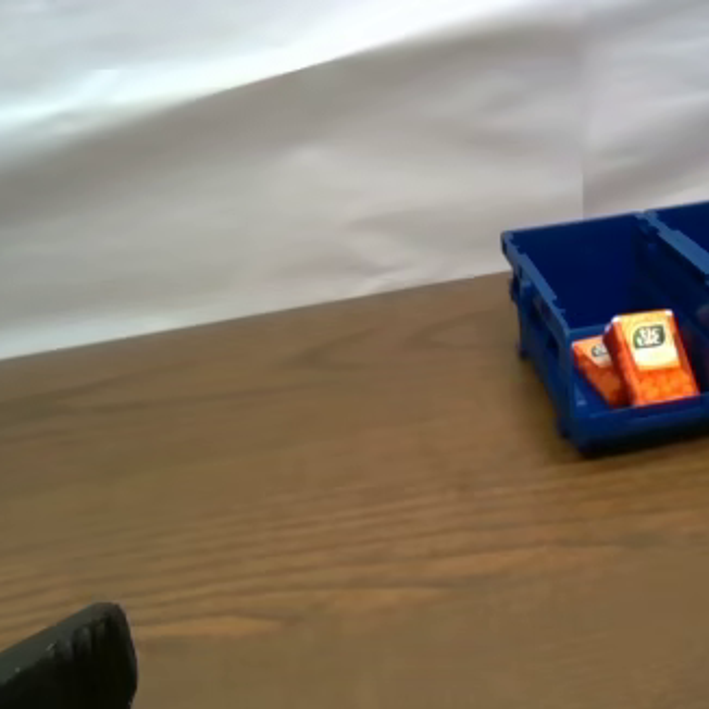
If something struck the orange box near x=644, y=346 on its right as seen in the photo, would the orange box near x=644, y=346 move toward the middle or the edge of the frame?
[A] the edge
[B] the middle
[B]
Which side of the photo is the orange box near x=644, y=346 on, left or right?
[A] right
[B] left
[A]
